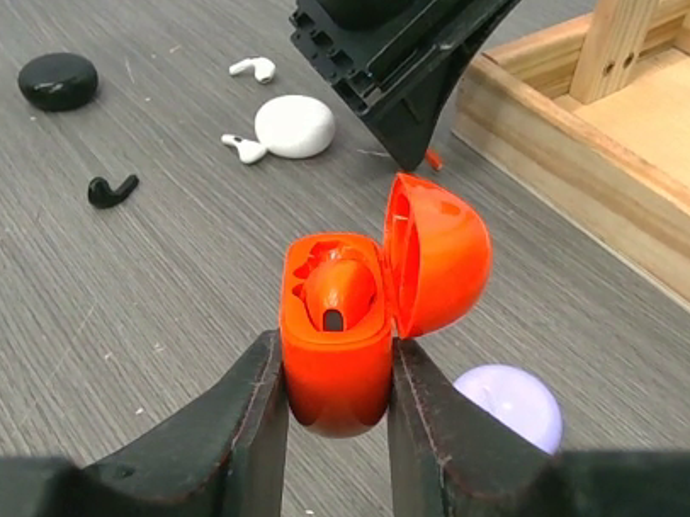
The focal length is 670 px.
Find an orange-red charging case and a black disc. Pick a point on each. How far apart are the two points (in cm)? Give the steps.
Orange-red charging case: pixel (350, 288), depth ≈ 12.1 cm
Black disc: pixel (60, 82), depth ≈ 42.0 cm
Gap in the image plane ≈ 21.9 cm
Depth gap = 42.0 - 12.1 = 29.9 cm
Total distance = sqrt(gap in the image plane^2 + depth gap^2) = sqrt(21.9^2 + 29.9^2) = 37.1 cm
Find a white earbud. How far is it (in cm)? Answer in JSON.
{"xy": [264, 67], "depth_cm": 46.3}
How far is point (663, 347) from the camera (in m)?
0.321
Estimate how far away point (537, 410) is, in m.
0.270
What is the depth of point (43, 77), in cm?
42.1
